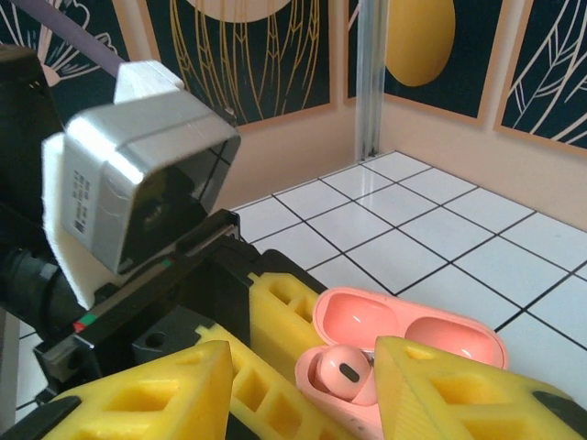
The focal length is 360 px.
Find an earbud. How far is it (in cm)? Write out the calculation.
Location: (345, 371)
Opposite edges: (341, 397), (357, 350)
Size in pixels = sqrt((357 - 341)^2 + (397 - 350)^2) = 50 px
Physical size ≈ 1.4 cm
Distance = focal length * physical size / size in pixels = 360 * 1.4 / 50 = 10.1 cm
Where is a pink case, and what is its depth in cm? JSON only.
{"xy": [349, 316], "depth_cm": 12.4}
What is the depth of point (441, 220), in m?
0.553
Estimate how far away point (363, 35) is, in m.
0.682
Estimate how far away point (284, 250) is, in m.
0.520
